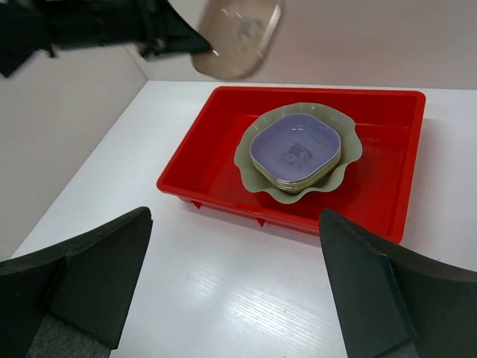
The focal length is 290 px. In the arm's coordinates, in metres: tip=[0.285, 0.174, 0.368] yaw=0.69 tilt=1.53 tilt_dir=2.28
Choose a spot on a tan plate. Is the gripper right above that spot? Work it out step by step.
Tan plate: pixel (237, 27)
Where the gripper would land: (324, 332)
Error right in the image ≈ -0.032 m
Error up in the image ≈ 0.349 m
Image right, in the arm's axes = (cos(yaw), sin(yaw)) = (cos(0.69), sin(0.69)) = (0.771, 0.637)
Image up, in the arm's axes = (-sin(yaw), cos(yaw)) = (-0.637, 0.771)
Move = error right × image right + error up × image up = -0.032 × (0.771, 0.637) + 0.349 × (-0.637, 0.771) = (-0.247, 0.249) m
New position = tip + move = (0.285, 0.174) + (-0.247, 0.249) = (0.038, 0.423) m
Distance to move = √((-0.247)² + 0.249²) = 0.351 m
Lined up (within 0.02 m)? 0.351 ≥ 0.02, so no
